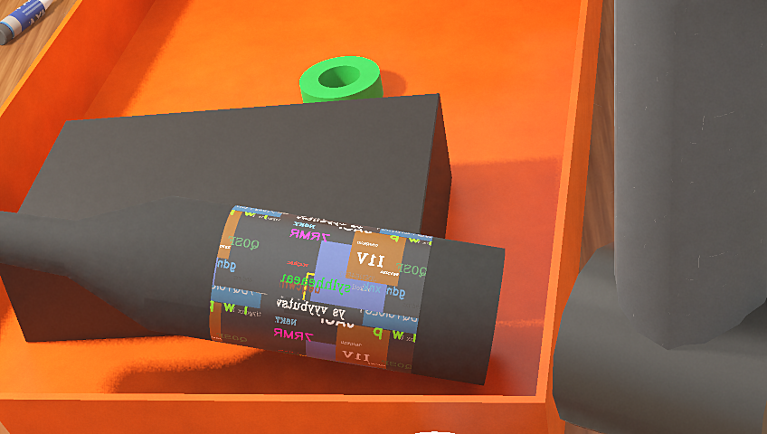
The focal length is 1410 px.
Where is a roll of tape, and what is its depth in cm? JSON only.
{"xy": [341, 80], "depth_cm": 107.5}
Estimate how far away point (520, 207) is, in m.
0.919
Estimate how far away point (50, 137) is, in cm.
104.6
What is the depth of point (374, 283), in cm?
74.0
